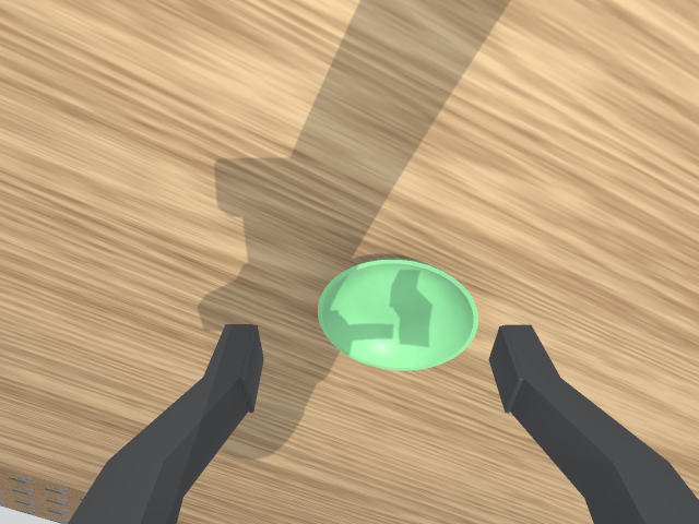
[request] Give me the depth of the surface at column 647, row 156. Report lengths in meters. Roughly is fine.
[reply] roughly 0.21 m
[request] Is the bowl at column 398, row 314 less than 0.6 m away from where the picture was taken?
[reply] yes
